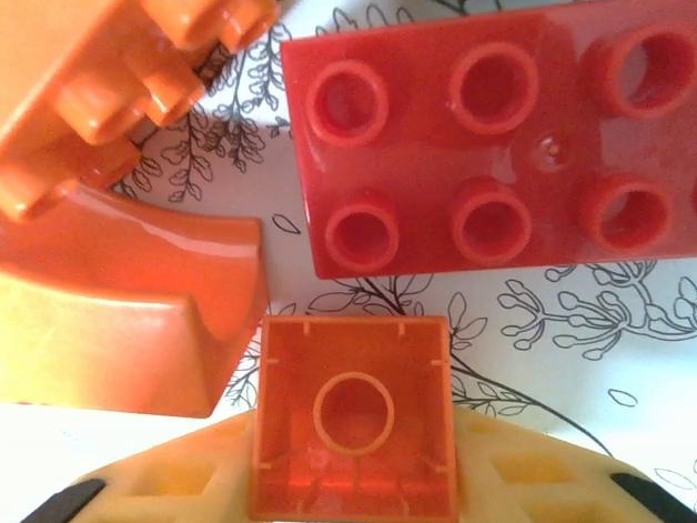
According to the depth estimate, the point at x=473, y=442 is 72 mm from the camera.
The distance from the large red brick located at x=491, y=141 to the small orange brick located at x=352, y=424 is 49 mm.
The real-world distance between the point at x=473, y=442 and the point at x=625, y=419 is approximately 42 mm.
